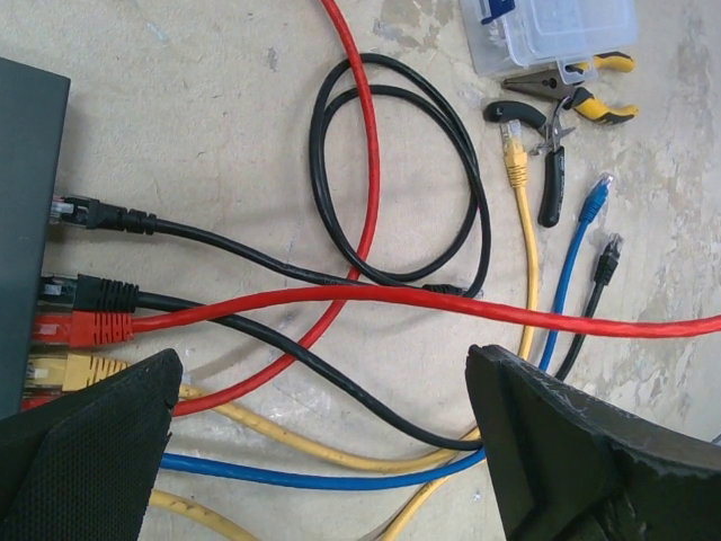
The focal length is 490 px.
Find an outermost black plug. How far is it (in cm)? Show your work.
Pixel: (607, 264)
Edges: (598, 282), (620, 237)
Apparent size = √((620 − 598)² + (282 − 237)²) = 50 px
Physical size ≈ 4.1 cm
Distance from the camera = focal length × physical size ÷ apparent size = 490 × 4.1 ÷ 50 = 40.2 cm
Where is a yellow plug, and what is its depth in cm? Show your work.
Pixel: (514, 152)
Edges: (515, 120), (515, 187)
Apparent size = 187 − 120 = 67 px
Physical size ≈ 4.4 cm
Distance from the camera = focal length × physical size ÷ apparent size = 490 × 4.4 ÷ 67 = 32.2 cm
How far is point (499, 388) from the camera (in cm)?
12.1
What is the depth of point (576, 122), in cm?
37.8
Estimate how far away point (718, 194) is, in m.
0.534
